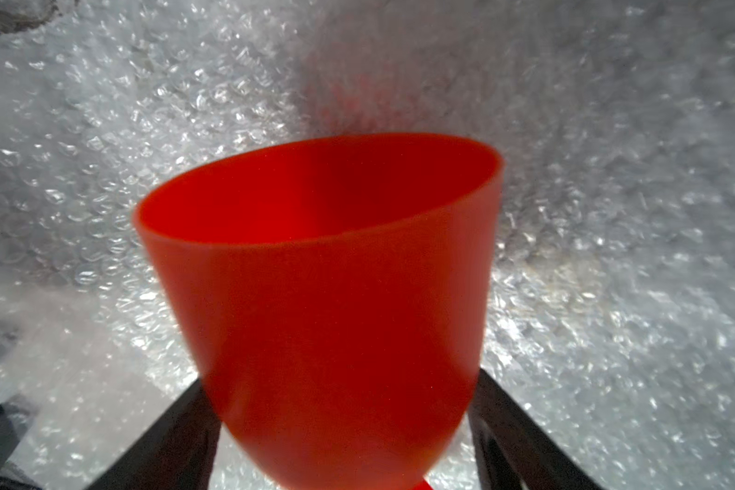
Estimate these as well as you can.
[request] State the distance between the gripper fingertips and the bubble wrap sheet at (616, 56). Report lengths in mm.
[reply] 123 mm
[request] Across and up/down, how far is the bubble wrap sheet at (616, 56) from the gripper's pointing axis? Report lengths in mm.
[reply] 79 mm right, 85 mm up
